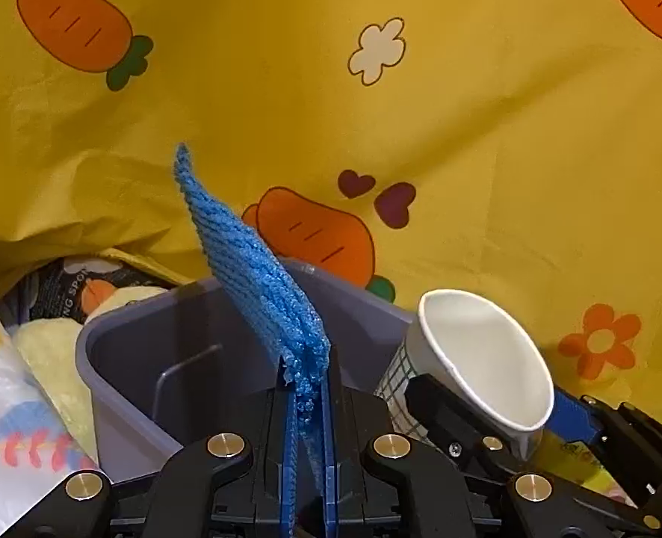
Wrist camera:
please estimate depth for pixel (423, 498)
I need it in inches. 2.6 inches
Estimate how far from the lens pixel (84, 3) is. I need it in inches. 13.1 inches
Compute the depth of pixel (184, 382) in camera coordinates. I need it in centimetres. 30.9 centimetres
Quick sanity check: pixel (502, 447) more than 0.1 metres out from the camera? Yes
